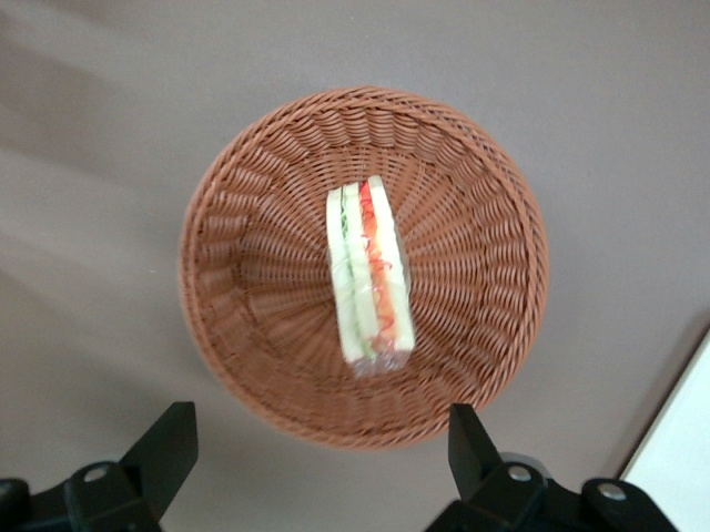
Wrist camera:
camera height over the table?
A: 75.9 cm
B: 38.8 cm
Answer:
B
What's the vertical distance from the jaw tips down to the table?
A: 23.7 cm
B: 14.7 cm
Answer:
A
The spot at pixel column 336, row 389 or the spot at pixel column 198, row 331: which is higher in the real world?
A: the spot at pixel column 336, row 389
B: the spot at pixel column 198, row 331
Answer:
B
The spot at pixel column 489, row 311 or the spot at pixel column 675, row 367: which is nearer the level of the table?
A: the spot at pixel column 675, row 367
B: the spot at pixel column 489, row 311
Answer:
A
